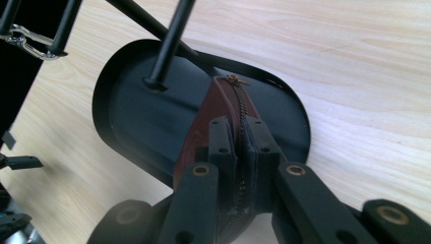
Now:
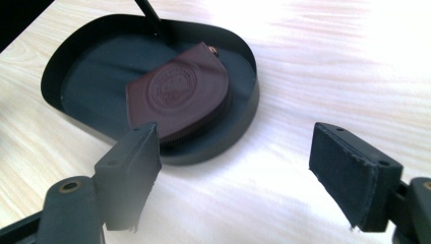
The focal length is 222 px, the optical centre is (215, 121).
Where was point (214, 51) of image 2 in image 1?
[258, 85]
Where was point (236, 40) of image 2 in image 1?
[284, 85]
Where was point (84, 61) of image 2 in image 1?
[123, 85]
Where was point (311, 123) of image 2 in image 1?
[362, 179]
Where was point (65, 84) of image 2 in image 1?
[111, 111]
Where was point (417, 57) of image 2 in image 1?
out of view
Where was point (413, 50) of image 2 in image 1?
out of view
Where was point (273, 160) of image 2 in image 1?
hidden
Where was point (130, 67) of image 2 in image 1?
[171, 97]
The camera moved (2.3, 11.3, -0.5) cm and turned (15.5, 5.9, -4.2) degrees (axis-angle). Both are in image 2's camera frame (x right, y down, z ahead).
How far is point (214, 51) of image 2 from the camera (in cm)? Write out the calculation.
Match in image 1: (258, 85)
Lens distortion: small
Without the rotation = (258, 85) rotated by (-15.5, -5.9, 4.2) degrees = (235, 148)
Shift in y = 148 − 51 = 97 px
Pixels from centre = 148 − 121 = 27 px
Depth = (focal length × move down − pixels from centre × move ahead) ÷ shift = (222 × 11.3 − 27 × (-0.5)) ÷ 97 = (2508.6 − (-13.5)) ÷ 97 = 2522.1 ÷ 97 = 26.0 cm
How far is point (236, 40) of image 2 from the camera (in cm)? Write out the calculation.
Match in image 1: (284, 85)
Lens distortion: small
Without the rotation = (284, 85) rotated by (-15.5, -5.9, 4.2) degrees = (259, 150)
Shift in y = 150 − 40 = 110 px
Pixels from centre = 150 − 121 = 29 px
Depth = (focal length × move down − pixels from centre × move ahead) ÷ shift = (222 × 11.3 − 29 × (-0.5)) ÷ 110 = (2508.6 − (-14.5)) ÷ 110 = 2523.1 ÷ 110 = 22.9 cm
